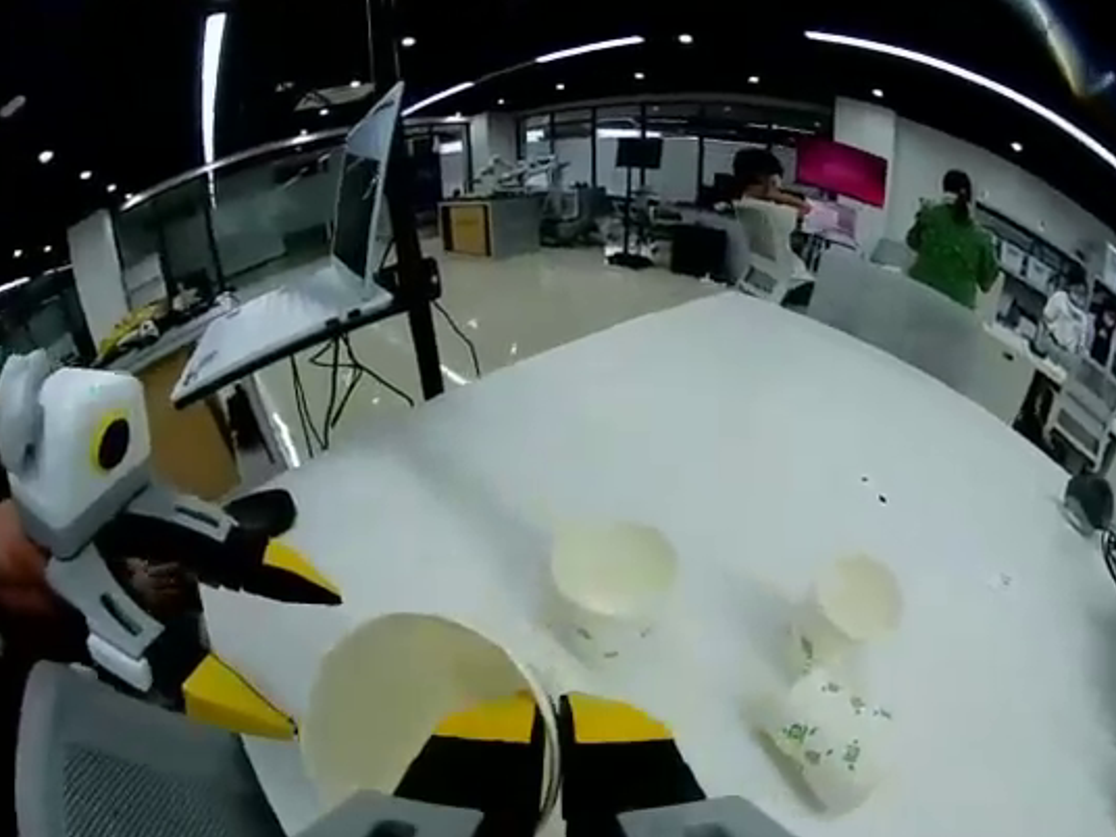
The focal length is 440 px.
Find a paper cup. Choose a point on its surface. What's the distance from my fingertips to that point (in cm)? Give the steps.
Where the fingertips would meet: pixel (586, 654), depth ≈ 12.8 cm
Paper cup: pixel (615, 569), depth ≈ 24.5 cm
Ahead = object depth − fingertip depth = 24.5 − 12.8 = 11.7 cm
Right of the fingertips ≈ 2.6 cm
Down from the fingertips ≈ -0.2 cm
Distance = √(ahead² + right² + down²) = √(11.7² + 2.6² + (-0.2)²) = 12.0 cm
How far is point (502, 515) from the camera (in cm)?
38.9
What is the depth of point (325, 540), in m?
0.365
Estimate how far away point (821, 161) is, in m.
1.625
